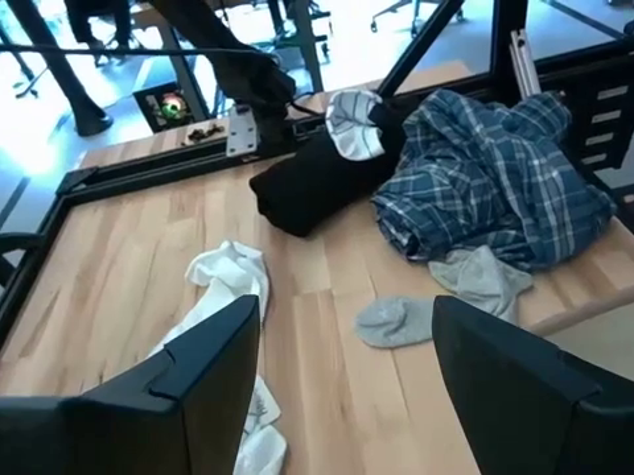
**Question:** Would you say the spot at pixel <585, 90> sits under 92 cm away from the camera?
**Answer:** yep

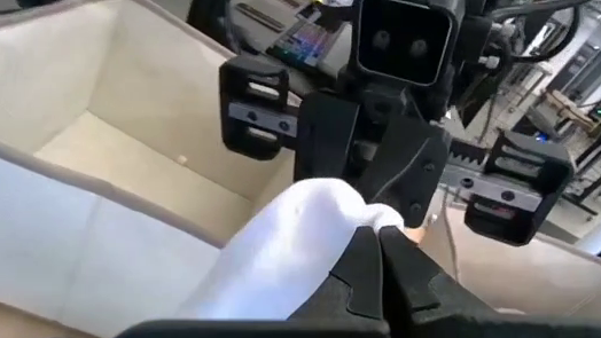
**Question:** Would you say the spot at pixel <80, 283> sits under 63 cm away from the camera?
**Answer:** yep

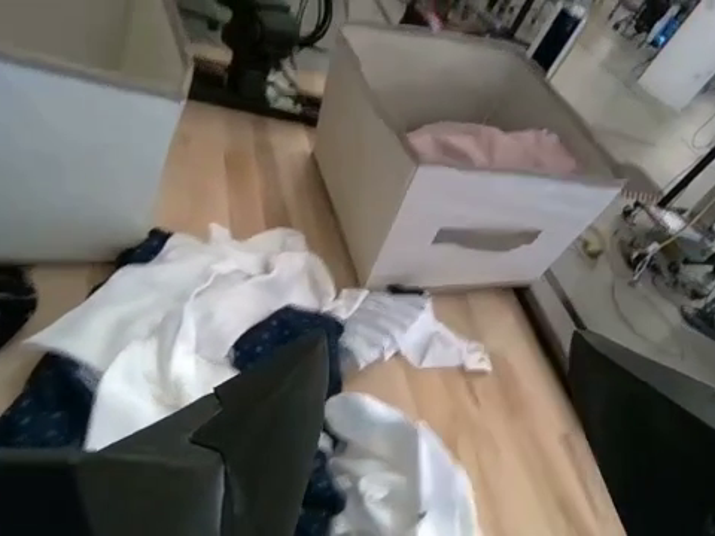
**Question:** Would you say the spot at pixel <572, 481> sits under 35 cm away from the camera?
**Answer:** nope

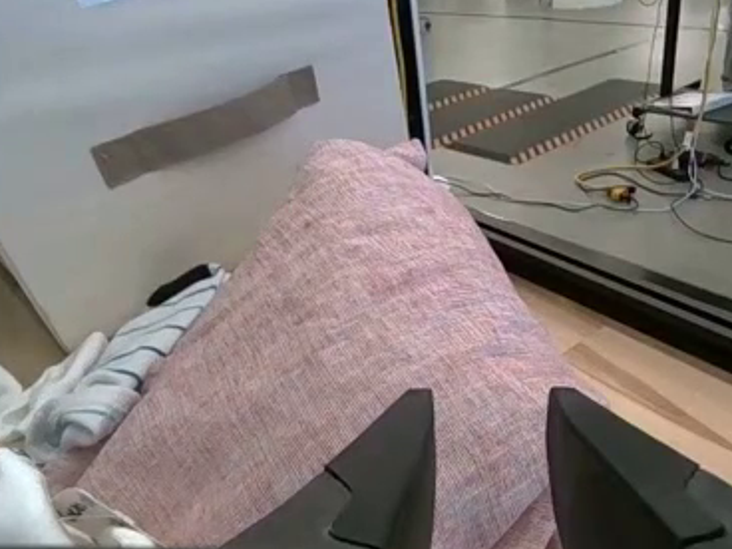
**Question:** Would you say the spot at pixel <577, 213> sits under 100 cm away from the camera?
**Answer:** nope

